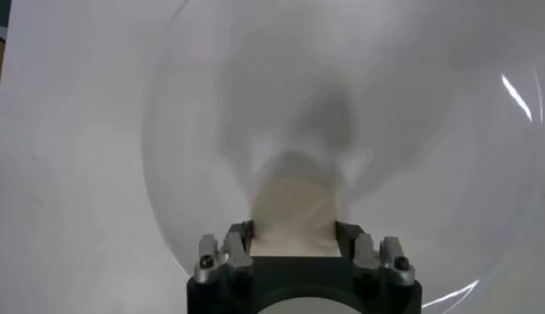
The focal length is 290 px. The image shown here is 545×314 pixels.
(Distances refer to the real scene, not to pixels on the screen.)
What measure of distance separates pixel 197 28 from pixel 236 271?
172mm

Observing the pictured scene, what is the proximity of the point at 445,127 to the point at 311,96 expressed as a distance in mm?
116

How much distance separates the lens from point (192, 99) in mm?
228

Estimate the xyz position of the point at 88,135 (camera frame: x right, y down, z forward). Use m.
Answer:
(-0.154, -0.018, 0.247)

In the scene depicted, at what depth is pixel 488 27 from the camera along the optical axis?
22.1 centimetres

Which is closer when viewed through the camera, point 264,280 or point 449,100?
point 264,280

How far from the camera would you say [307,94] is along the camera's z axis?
238mm

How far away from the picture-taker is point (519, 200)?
0.808 feet

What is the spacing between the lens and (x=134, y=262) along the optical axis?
0.255 metres

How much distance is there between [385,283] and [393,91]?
0.515 ft

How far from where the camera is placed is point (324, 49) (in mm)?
233

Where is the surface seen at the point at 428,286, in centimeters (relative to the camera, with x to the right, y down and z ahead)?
(13.9, 11.5, 25.4)

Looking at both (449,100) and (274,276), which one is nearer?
(274,276)

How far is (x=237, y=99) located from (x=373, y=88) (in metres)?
0.111

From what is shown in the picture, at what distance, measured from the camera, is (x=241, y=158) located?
0.242m

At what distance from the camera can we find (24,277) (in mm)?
255
